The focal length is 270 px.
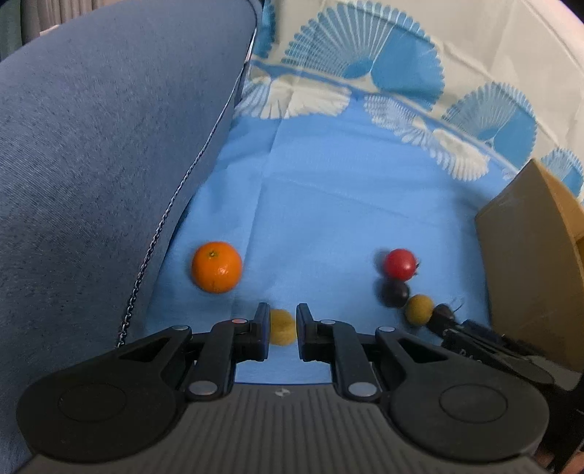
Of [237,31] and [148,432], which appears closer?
[148,432]

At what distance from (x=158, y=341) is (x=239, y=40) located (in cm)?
33.4

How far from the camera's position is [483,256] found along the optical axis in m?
0.291

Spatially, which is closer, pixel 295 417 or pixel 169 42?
pixel 295 417

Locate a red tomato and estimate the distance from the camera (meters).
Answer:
(400, 263), 0.232 meters

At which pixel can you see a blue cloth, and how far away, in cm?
(329, 204), 27.5 cm

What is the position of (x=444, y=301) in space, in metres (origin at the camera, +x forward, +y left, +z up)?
(0.248, -0.169, -0.061)

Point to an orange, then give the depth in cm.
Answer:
(216, 267), 19.0 cm

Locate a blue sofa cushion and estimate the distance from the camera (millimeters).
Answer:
(91,164), 98 millimeters

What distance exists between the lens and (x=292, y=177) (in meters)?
0.283

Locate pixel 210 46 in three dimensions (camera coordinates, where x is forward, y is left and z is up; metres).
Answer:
(0.195, 0.069, 0.182)

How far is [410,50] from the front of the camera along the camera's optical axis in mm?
323

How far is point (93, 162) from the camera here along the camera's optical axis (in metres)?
0.099

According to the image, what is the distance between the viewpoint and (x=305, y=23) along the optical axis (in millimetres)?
309

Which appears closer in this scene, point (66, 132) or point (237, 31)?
point (66, 132)

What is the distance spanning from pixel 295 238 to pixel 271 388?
0.191 m

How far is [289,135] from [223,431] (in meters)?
0.313

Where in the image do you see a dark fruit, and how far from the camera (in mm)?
(394, 292), 223 mm

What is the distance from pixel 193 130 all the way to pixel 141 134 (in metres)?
0.081

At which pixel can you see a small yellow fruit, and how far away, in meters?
[282, 327], 0.184 meters

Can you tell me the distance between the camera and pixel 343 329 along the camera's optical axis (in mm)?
98

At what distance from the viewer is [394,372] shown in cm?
7.1

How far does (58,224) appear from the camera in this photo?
0.270ft
